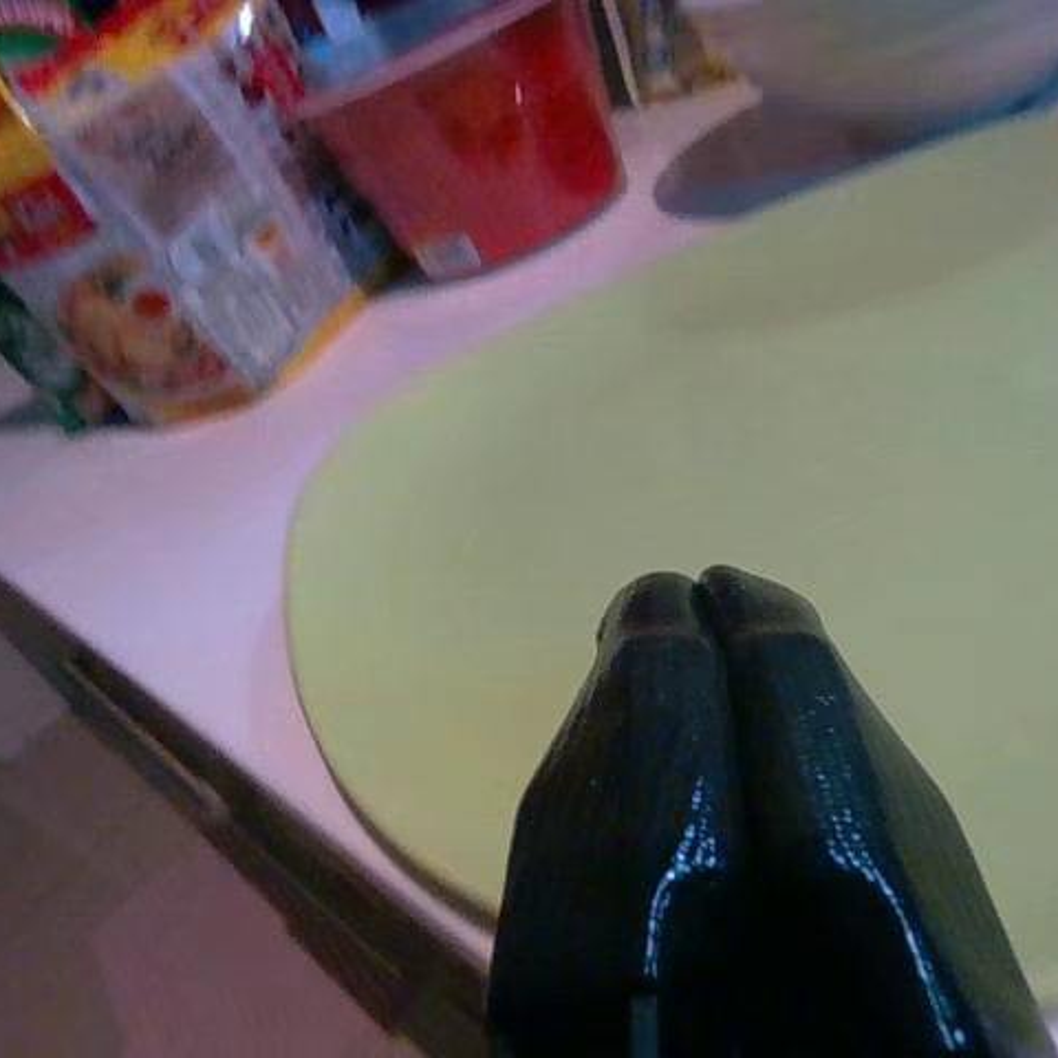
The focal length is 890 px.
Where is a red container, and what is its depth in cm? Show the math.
Pixel: (477, 144)
Edges: (369, 200), (599, 84)
Apparent size = √((599 − 369)² + (200 − 84)²) = 258 px
Physical size ≈ 10.7 cm
Depth = focal length × physical size ÷ apparent size = 890 × 10.7 ÷ 258 = 36.9 cm
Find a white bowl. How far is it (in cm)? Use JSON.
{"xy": [889, 65], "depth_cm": 26.5}
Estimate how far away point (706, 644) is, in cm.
7.8
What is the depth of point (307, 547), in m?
0.219
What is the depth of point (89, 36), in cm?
36.2
